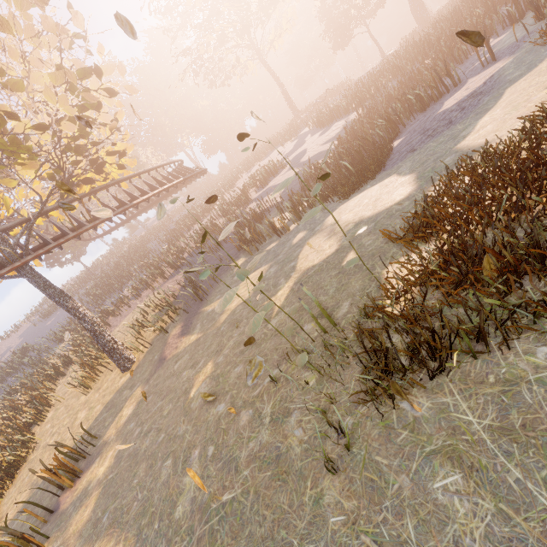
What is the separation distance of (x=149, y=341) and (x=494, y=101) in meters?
16.2

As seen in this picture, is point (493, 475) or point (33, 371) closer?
point (493, 475)

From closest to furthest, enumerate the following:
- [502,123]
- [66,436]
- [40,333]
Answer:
[502,123], [66,436], [40,333]

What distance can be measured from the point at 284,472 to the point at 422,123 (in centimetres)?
1306

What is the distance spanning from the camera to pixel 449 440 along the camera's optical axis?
236 cm

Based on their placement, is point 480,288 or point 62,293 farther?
point 62,293

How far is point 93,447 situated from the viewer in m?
9.41

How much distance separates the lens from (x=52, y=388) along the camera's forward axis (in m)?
18.0

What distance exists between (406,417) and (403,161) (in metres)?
8.69

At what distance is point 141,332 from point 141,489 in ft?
38.9

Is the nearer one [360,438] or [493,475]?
[493,475]

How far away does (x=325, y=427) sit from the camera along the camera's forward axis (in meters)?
3.33

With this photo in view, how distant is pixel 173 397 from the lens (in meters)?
7.62

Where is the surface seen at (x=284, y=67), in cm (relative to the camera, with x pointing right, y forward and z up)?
(252, 6444, 4863)

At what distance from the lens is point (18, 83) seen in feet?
30.6

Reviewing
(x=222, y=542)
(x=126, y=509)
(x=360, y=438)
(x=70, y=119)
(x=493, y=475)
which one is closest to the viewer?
(x=493, y=475)

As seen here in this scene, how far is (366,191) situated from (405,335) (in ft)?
23.3

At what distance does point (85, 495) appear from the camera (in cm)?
696

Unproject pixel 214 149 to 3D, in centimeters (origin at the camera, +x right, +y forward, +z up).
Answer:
(-1399, 6538, 2973)

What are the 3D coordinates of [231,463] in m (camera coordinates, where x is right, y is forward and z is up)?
(-0.62, 4.01, -2.79)

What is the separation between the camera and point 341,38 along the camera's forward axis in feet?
116

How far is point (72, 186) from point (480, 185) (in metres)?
16.7

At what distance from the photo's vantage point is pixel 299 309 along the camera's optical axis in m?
6.08
